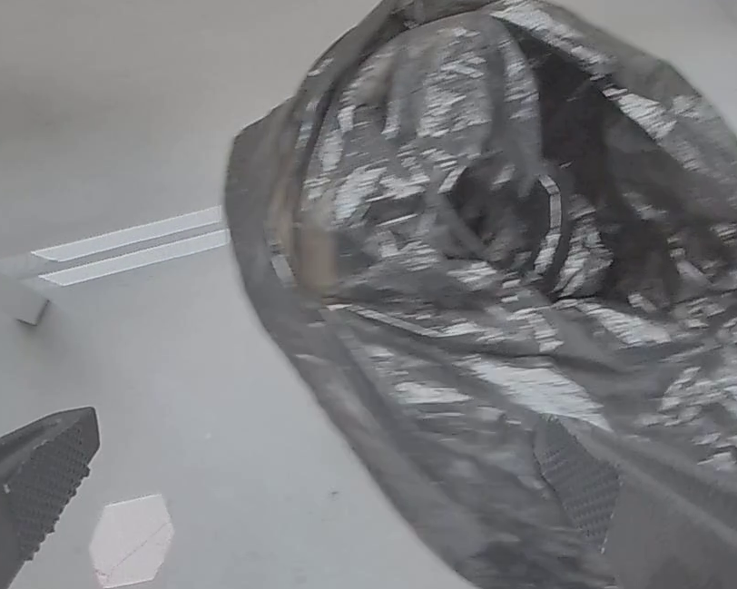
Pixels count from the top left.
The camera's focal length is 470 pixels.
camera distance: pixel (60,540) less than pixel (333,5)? Yep.
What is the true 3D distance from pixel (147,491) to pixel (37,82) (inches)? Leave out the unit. 15.7
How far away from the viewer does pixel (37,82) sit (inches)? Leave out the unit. 14.5
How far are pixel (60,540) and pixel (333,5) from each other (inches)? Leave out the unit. 22.9
